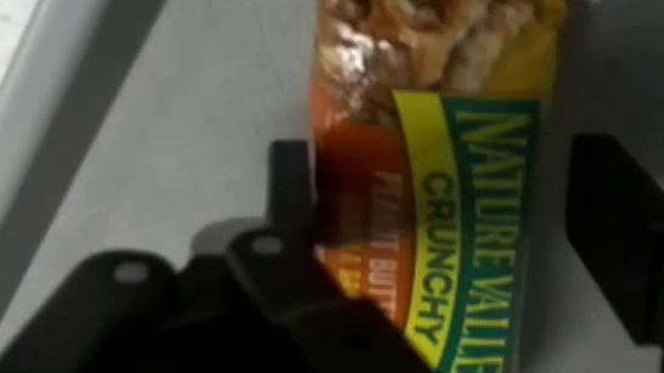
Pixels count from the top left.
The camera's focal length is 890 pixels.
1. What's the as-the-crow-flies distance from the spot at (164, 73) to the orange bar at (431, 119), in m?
Approximately 0.060m.
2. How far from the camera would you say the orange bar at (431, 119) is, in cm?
Approximately 14.9cm.
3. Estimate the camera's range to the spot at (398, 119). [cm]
Approximately 15.0cm.
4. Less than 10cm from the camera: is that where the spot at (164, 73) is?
No.
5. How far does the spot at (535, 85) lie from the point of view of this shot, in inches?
Approximately 5.8in.
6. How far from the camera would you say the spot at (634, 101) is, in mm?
Approximately 180mm.
